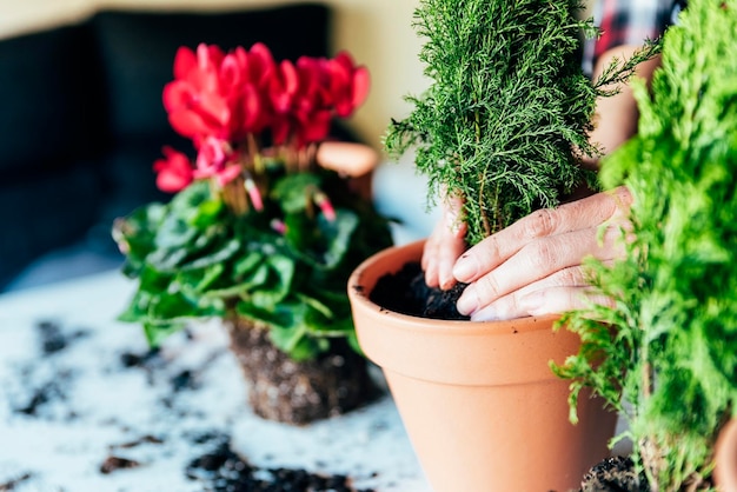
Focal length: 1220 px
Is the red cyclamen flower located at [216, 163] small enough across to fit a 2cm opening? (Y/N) N
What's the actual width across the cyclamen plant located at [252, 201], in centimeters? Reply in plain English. The estimated width of the cyclamen plant located at [252, 201] is 21.3cm.
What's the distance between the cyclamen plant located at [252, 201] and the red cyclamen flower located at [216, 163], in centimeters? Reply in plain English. Going straight from the cyclamen plant located at [252, 201] to the red cyclamen flower located at [216, 163] covers 5.8cm.
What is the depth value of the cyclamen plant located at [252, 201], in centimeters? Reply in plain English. Seen from the camera, the cyclamen plant located at [252, 201] lies at a depth of 99.0cm.
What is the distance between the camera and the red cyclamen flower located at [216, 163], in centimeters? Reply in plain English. The range from the camera to the red cyclamen flower located at [216, 163] is 94.5cm.
